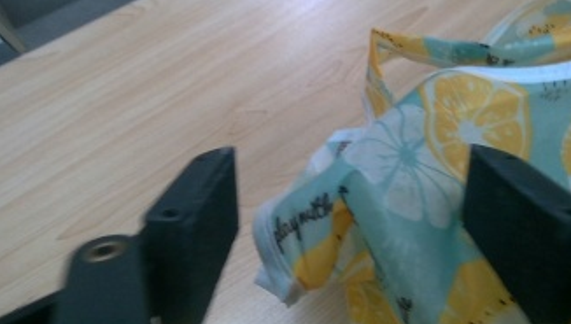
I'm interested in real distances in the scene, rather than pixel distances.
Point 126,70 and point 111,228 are fourteen centimetres apart.
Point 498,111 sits eleven centimetres from the camera.
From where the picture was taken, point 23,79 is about thirty-three centimetres away.
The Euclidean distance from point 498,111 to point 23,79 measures thirty-six centimetres.
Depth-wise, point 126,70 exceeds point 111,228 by seven centimetres.
